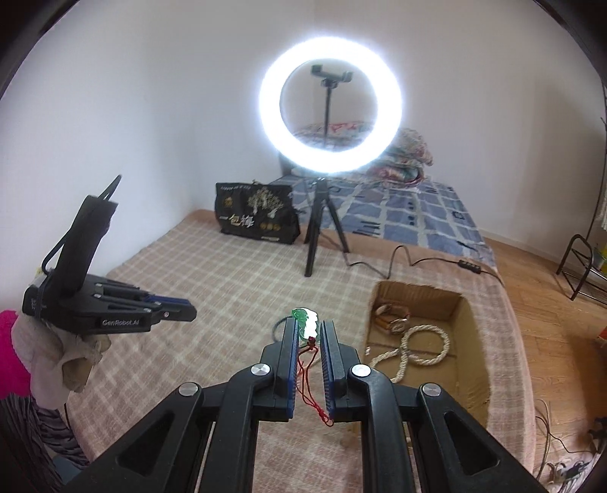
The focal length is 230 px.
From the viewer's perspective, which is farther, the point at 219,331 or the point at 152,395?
the point at 219,331

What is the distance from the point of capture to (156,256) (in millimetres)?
541

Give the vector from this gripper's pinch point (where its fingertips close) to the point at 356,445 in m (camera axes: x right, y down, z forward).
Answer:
(0.060, 0.180, 0.082)

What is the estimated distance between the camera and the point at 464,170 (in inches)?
48.12

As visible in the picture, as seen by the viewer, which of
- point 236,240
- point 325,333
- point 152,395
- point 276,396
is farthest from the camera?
point 236,240

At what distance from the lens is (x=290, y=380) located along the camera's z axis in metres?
0.074

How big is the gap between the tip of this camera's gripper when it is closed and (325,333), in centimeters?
2.3

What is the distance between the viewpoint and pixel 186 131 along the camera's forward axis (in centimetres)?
60.1

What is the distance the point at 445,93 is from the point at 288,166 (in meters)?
1.154

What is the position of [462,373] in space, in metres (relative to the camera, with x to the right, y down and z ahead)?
(0.232, 0.163, 0.259)

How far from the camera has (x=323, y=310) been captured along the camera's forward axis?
1.325 feet

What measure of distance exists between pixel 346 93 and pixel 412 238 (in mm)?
1218

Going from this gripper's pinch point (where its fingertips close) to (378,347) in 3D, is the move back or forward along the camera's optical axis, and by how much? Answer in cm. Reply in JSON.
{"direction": "forward", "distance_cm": 19.8}

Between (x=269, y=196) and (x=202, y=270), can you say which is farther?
(x=269, y=196)

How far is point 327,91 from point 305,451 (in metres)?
0.530

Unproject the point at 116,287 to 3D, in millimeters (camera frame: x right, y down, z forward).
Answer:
(-191, 24, 179)

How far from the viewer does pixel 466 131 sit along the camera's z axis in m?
1.074

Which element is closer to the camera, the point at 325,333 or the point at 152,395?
the point at 325,333

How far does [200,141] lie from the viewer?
0.672 m

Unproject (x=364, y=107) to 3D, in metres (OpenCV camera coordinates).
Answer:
(0.390, -1.033, 1.257)

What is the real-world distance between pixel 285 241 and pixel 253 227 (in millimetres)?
93

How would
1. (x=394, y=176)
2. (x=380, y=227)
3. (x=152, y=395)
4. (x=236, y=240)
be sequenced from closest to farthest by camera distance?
(x=152, y=395), (x=236, y=240), (x=380, y=227), (x=394, y=176)

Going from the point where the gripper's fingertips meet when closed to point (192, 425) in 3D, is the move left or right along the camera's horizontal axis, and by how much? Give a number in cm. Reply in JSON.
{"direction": "left", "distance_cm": 3.4}

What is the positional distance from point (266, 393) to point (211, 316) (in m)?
0.355

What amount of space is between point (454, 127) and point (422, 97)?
0.930 ft

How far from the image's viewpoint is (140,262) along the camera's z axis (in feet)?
1.689

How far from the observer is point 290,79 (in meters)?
0.339
